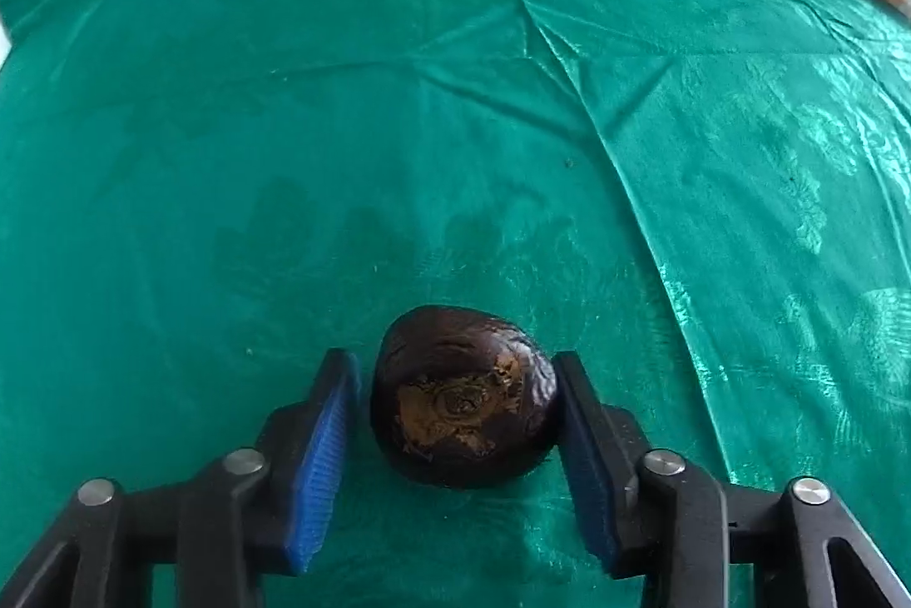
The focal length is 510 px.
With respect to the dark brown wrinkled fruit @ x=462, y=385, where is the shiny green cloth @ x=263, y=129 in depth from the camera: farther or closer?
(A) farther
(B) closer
(A)
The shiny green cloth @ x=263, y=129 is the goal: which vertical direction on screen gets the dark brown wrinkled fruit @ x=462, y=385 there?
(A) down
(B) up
(B)
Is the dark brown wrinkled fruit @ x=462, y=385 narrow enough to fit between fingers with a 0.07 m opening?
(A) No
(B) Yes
(B)
